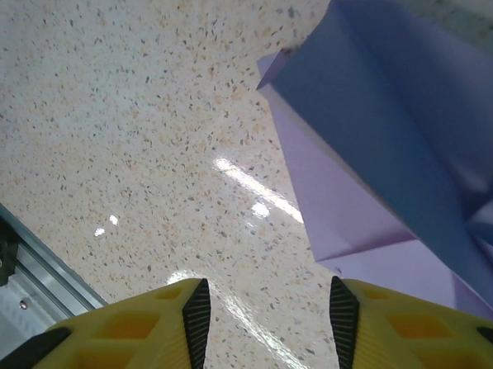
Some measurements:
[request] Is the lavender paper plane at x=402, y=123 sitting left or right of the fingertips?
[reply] right
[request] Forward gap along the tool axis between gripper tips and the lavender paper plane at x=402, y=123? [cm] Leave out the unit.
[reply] 5.5
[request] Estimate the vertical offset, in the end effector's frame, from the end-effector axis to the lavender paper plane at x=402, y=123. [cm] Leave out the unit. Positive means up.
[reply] 3.4
